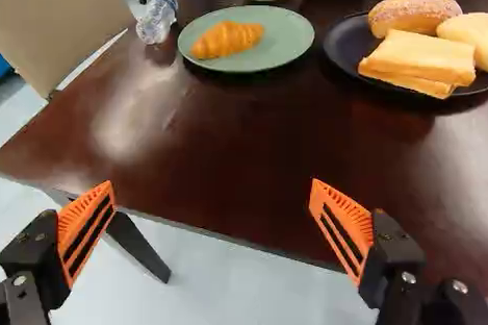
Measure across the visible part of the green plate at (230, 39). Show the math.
Physical size ≈ 25.3 cm
Opposite edges: (178, 39), (313, 39)
Size in the image = 313 - 178 = 135 px
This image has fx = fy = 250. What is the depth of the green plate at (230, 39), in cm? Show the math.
Distance = focal length * physical size / size in the image = 250 * 25.3 / 135 = 46.9 cm
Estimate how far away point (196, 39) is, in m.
0.51
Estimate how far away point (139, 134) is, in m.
0.35
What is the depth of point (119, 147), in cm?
33.5
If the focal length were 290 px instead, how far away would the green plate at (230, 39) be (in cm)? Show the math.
Distance = focal length * physical size / size in the image = 290 * 25.3 / 135 = 54.3 cm
